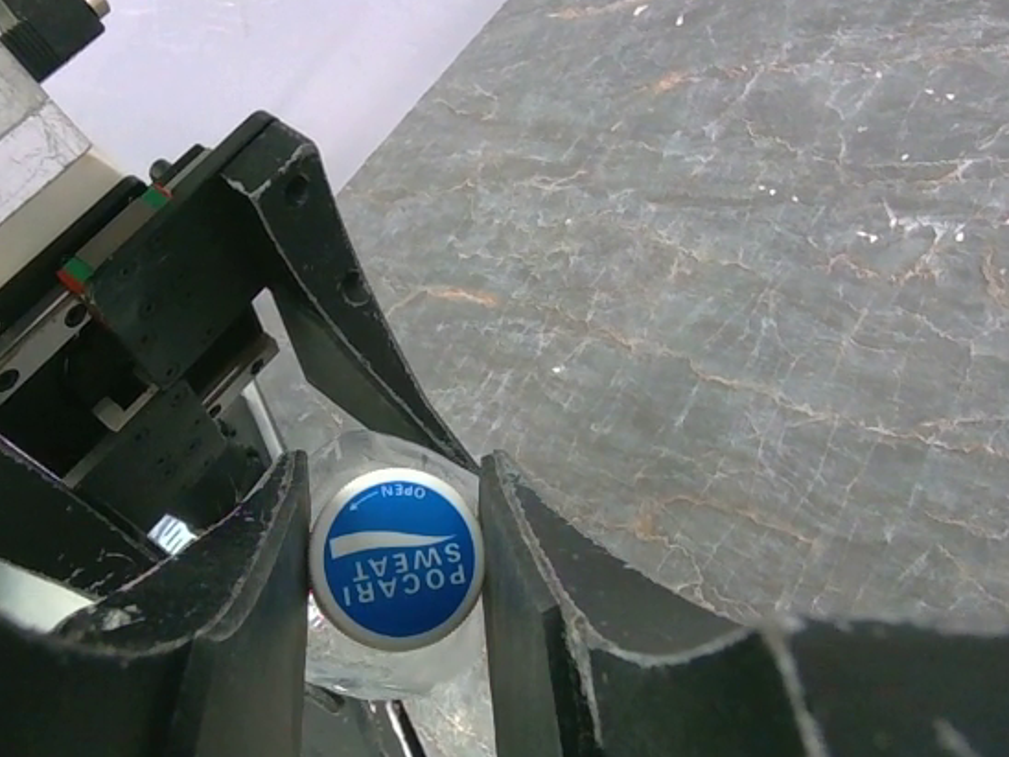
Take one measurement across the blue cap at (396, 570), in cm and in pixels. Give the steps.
True size ≈ 2.9 cm
Opposite edges: (396, 468), (396, 651)
Size in the image = 651 − 468 = 183 px
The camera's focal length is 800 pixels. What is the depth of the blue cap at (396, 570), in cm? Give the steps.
Depth = focal length × true size ÷ size in the image = 800 × 2.9 ÷ 183 = 12.7 cm
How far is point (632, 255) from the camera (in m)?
0.417
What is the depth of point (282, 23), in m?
0.706
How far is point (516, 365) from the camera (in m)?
0.430
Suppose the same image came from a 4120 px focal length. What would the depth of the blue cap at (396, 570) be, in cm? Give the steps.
Depth = focal length × true size ÷ size in the image = 4120 × 2.9 ÷ 183 = 65.3 cm
